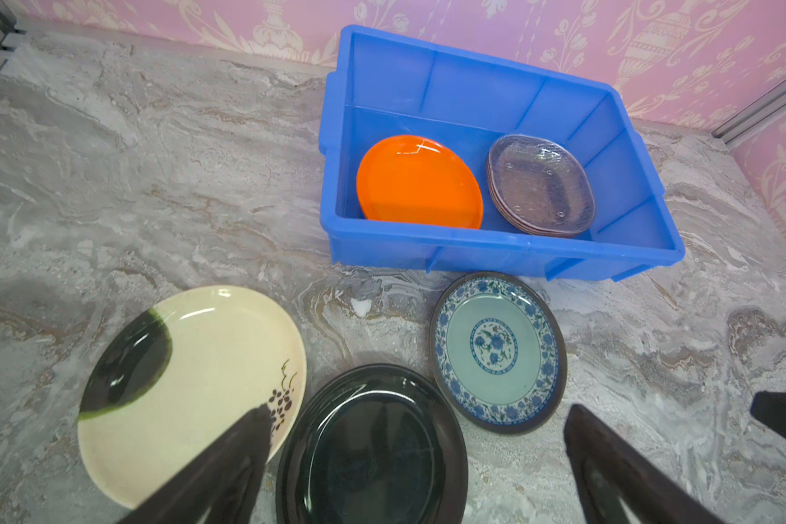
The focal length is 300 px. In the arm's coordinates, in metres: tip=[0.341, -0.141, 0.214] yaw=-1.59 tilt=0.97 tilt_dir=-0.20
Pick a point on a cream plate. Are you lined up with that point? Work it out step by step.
Cream plate: at (208, 355)
Where the gripper would land if it went straight down: (361, 417)
Gap right in the image ≈ -0.131 m
Gap up in the image ≈ 0.043 m
Image right, in the arm's axes = (cos(yaw), sin(yaw)) = (cos(-1.59), sin(-1.59)) = (-0.019, -1.000)
Image up, in the arm's axes = (-sin(yaw), cos(yaw)) = (1.000, -0.019)
Move = gap right × image right + gap up × image up = -0.131 × (-0.019, -1.000) + 0.043 × (1.000, -0.019) = (0.045, 0.130) m
Target = tip + move = (0.341, -0.141) + (0.045, 0.130) = (0.386, -0.011) m
Distance to move = √(0.045² + 0.130²) = 0.138 m
Lined up (within 0.02 m)? 0.138 ≥ 0.02, so no
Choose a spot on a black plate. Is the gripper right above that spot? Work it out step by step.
Black plate: at (374, 449)
Where the gripper would land if it went straight down: (361, 417)
Gap right in the image ≈ 0.013 m
Gap up in the image ≈ -0.023 m
Image right, in the arm's axes = (cos(yaw), sin(yaw)) = (cos(-1.59), sin(-1.59)) = (-0.019, -1.000)
Image up, in the arm's axes = (-sin(yaw), cos(yaw)) = (1.000, -0.019)
Move = gap right × image right + gap up × image up = 0.013 × (-0.019, -1.000) + (-0.023) × (1.000, -0.019) = (-0.023, -0.013) m
Target = tip + move = (0.341, -0.141) + (-0.023, -0.013) = (0.318, -0.154) m
Distance to move = √((-0.023)² + (-0.013)²) = 0.026 m
Lined up (within 0.02 m)? 0.026 ≥ 0.02, so no
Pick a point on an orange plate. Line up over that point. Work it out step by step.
Orange plate: at (416, 182)
Where the gripper would land if it went straight down: (361, 417)
Gap right in the image ≈ 0.045 m
Gap up in the image ≈ 0.233 m
Image right, in the arm's axes = (cos(yaw), sin(yaw)) = (cos(-1.59), sin(-1.59)) = (-0.019, -1.000)
Image up, in the arm's axes = (-sin(yaw), cos(yaw)) = (1.000, -0.019)
Move = gap right × image right + gap up × image up = 0.045 × (-0.019, -1.000) + 0.233 × (1.000, -0.019) = (0.232, -0.049) m
Target = tip + move = (0.341, -0.141) + (0.232, -0.049) = (0.573, -0.190) m
Distance to move = √(0.232² + (-0.049)²) = 0.237 m
Lined up before moving (within 0.02 m)? 0.237 ≥ 0.02, so no
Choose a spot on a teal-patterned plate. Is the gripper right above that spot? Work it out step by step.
Teal-patterned plate: at (497, 348)
Where the gripper would land if it went straight down: (361, 417)
Gap right in the image ≈ 0.140 m
Gap up in the image ≈ 0.062 m
Image right, in the arm's axes = (cos(yaw), sin(yaw)) = (cos(-1.59), sin(-1.59)) = (-0.019, -1.000)
Image up, in the arm's axes = (-sin(yaw), cos(yaw)) = (1.000, -0.019)
Move = gap right × image right + gap up × image up = 0.140 × (-0.019, -1.000) + 0.062 × (1.000, -0.019) = (0.059, -0.141) m
Target = tip + move = (0.341, -0.141) + (0.059, -0.141) = (0.400, -0.282) m
Distance to move = √(0.059² + (-0.141)²) = 0.153 m
Lined up (within 0.02 m)? 0.153 ≥ 0.02, so no
